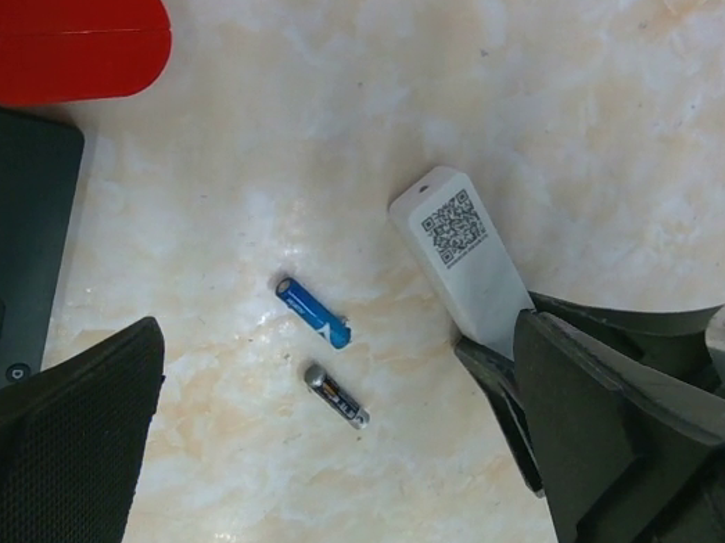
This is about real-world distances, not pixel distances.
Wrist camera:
What distance separates point (x=32, y=94) from point (x=578, y=292)?

approximately 29.2 cm

What distance separates point (x=657, y=31) from point (x=51, y=341)?

approximately 32.7 cm

What distance separates point (x=503, y=146) from point (x=438, y=146)?

approximately 3.8 cm

Looking at this photo, is point (x=533, y=373) farther from the camera than point (x=578, y=292)?

nope

camera to point (x=438, y=146) distance pls

approximately 27.6 cm

Is it point (x=657, y=31) or point (x=32, y=94) that's farther from the camera?

point (x=657, y=31)

Work out how far point (x=51, y=341) is from the camera's viewpoint.

approximately 22.6 cm

How much distance separates the camera from point (x=503, y=146)?

approximately 29.2 cm

